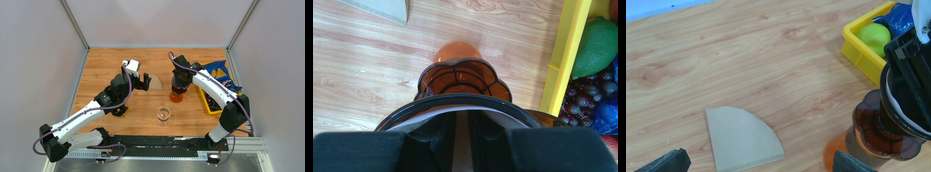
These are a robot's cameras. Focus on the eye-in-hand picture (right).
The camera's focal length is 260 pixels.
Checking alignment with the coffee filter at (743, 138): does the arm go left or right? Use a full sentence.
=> To center on the coffee filter at (743, 138), the arm must translate left.
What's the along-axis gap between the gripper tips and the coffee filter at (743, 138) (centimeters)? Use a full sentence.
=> Projected onto the approach axis, the distance from the fingertips to the coffee filter at (743, 138) comes to 18cm.
